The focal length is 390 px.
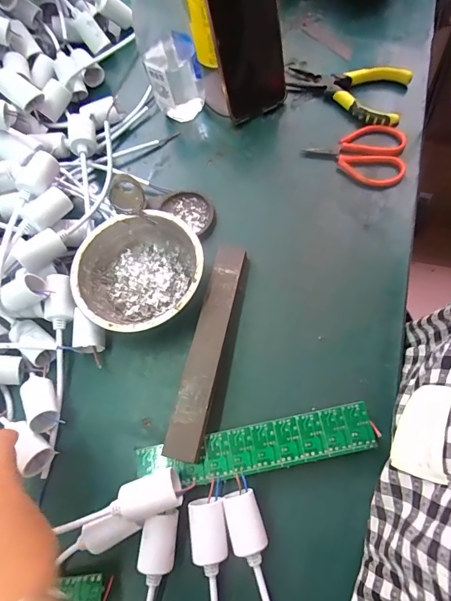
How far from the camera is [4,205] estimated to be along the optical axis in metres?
0.415

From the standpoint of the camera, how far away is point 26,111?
1.552 ft

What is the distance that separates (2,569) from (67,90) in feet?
1.613

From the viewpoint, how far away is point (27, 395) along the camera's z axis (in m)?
0.364

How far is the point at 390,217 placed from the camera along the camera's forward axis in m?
0.410

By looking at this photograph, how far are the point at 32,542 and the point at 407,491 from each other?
0.241m

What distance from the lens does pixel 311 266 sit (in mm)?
408

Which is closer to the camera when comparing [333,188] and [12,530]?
[12,530]

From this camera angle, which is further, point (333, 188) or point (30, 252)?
point (333, 188)

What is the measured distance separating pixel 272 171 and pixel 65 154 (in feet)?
0.819

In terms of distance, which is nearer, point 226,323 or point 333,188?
point 226,323

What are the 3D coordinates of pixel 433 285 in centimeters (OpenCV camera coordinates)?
(60.5, -4.1, 107.2)

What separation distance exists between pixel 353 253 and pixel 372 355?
0.110 meters

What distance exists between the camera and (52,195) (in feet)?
1.330

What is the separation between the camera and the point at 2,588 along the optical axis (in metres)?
0.226

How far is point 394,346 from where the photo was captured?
1.176 feet

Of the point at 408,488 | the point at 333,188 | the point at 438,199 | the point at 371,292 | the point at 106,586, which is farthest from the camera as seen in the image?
the point at 438,199

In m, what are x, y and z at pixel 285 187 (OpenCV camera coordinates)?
(0.072, -0.128, 0.441)

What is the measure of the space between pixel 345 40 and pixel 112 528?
1.983ft

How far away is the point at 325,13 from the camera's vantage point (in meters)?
0.513

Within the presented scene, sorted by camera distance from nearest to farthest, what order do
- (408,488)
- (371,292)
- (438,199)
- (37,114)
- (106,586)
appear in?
(408,488)
(106,586)
(371,292)
(37,114)
(438,199)

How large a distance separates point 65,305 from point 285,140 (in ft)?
1.001

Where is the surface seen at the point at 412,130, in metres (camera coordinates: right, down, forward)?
(0.220, -0.196, 0.438)
